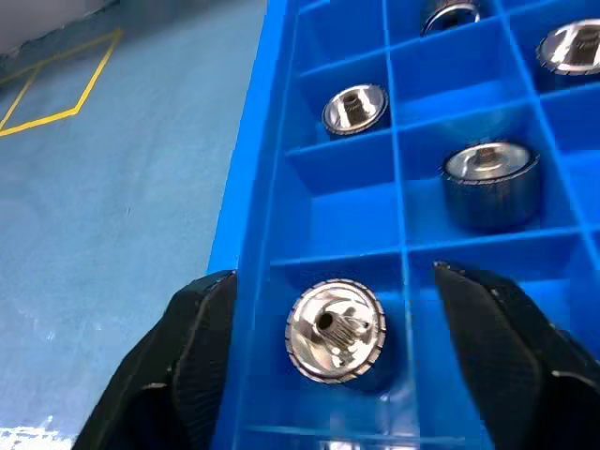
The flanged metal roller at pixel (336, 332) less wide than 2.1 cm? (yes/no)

no

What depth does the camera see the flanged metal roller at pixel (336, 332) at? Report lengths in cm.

approx. 12.5 cm

